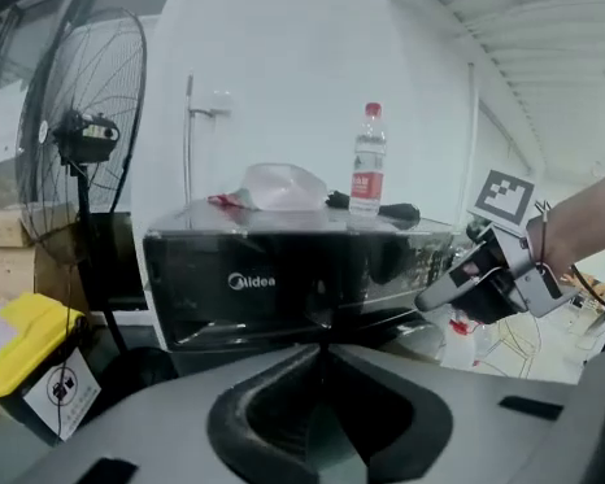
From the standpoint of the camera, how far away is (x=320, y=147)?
93.4 centimetres

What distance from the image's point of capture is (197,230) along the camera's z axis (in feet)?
0.59

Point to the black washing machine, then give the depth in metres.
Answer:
[290, 287], 0.209 metres

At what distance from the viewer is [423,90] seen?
102.1cm

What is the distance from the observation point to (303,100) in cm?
83.6

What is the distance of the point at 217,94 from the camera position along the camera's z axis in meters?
0.71

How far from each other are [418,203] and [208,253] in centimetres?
147.6

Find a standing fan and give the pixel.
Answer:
(88, 139)

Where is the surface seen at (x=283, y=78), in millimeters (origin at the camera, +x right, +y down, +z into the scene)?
(-105, -764, 775)

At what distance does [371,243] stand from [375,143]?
0.23 meters

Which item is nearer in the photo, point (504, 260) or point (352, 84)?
point (504, 260)

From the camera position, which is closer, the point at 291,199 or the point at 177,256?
the point at 177,256

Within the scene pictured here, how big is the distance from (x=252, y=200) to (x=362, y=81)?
1.08 m

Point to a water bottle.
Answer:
(366, 174)

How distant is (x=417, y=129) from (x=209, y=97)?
4.057 ft

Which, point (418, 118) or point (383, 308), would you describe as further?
point (418, 118)

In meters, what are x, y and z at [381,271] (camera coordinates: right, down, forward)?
(0.103, 0.039, 0.242)

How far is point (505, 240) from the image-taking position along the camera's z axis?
134 millimetres

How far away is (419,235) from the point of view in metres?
0.26

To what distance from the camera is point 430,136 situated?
1.15m

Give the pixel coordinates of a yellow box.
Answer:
(11, 340)
